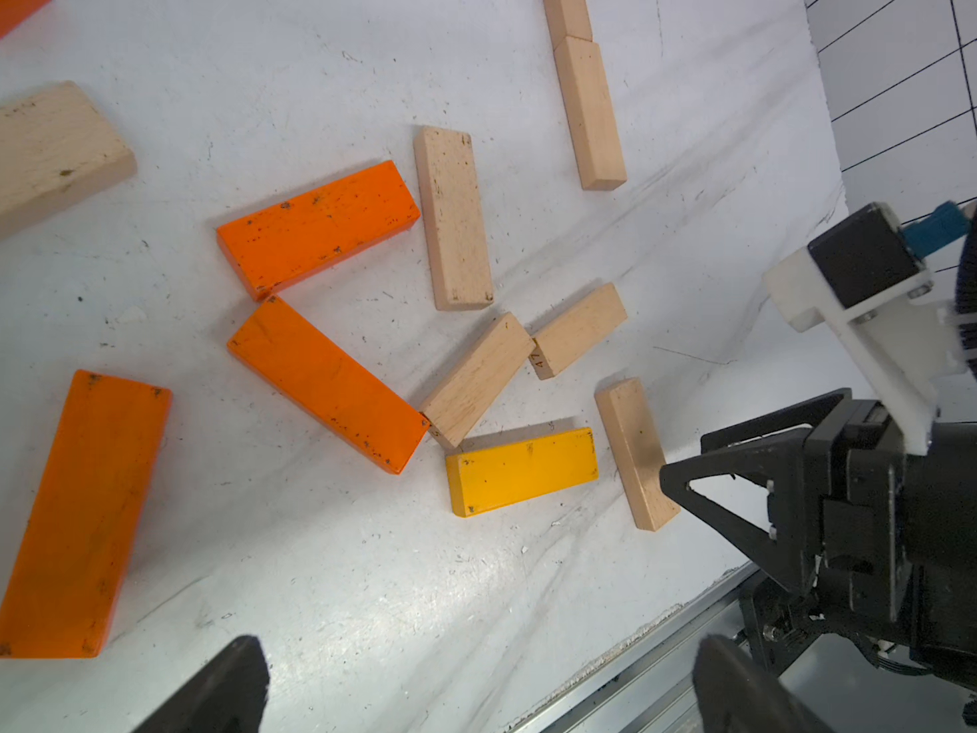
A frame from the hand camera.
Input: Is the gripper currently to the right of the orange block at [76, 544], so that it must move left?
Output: yes
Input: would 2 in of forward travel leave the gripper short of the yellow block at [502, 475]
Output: yes
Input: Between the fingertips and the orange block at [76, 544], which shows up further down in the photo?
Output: the fingertips
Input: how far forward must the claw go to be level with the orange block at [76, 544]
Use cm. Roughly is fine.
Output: 5 cm
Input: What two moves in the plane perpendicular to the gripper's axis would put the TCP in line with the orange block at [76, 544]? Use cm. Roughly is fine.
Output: 13 cm left, 2 cm down
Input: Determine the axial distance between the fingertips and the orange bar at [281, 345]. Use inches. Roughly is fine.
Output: 5 in
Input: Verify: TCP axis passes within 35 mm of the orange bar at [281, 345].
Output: no
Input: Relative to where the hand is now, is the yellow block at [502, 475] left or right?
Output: right
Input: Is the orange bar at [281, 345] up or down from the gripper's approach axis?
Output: up
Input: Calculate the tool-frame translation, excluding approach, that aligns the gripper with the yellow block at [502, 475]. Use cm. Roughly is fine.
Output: 2 cm right, 5 cm down
